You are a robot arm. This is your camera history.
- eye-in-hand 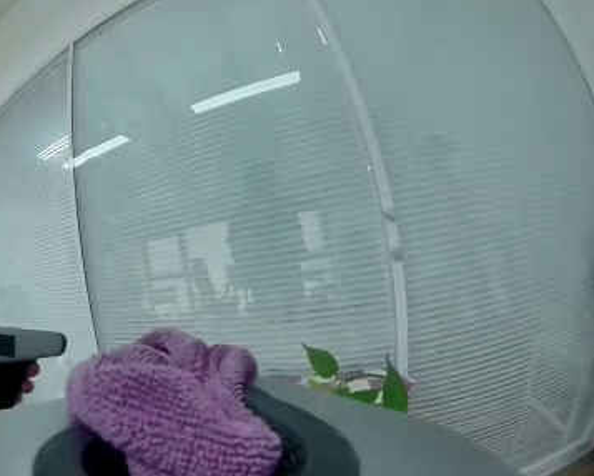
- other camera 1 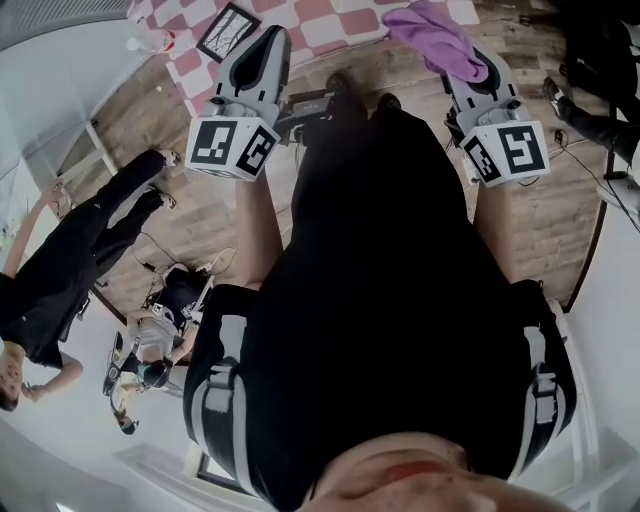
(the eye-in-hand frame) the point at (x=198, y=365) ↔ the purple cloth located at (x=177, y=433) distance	1 inch.
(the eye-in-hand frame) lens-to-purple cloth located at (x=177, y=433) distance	2 inches.
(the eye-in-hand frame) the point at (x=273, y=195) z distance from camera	30 inches.
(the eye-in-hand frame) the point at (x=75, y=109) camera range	30 inches.
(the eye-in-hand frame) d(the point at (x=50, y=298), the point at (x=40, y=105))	42 inches.
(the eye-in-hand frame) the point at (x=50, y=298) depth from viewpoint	29 inches.
